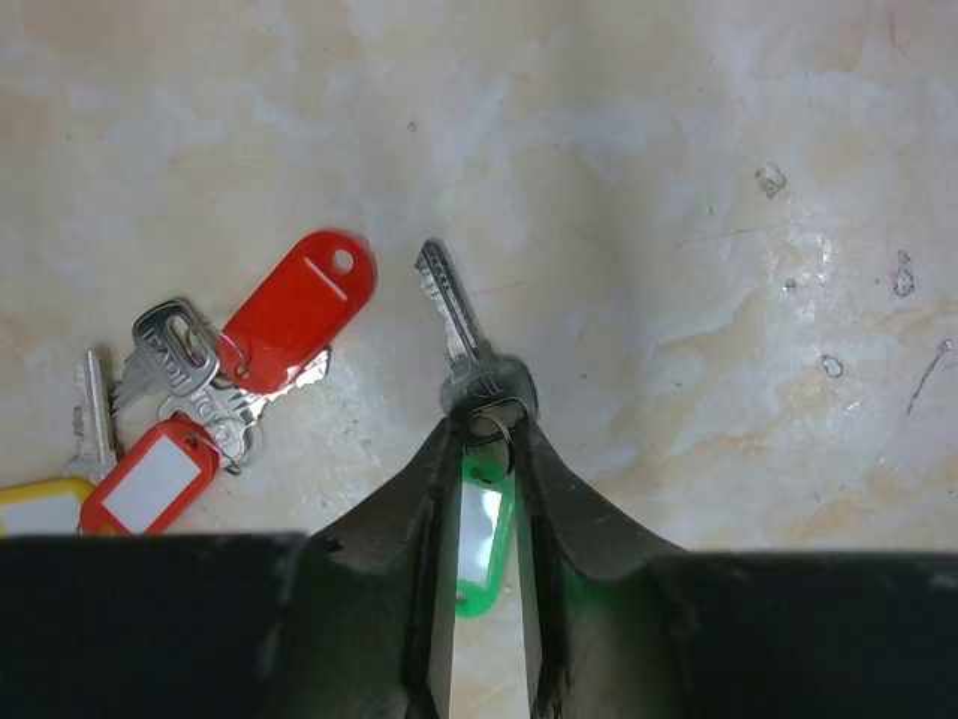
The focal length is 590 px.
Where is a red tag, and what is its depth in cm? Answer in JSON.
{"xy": [324, 280], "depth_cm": 14.5}
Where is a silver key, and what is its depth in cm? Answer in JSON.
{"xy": [95, 460], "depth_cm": 16.4}
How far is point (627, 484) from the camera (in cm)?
15.2
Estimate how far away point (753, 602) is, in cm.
3.2
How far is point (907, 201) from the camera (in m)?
0.129
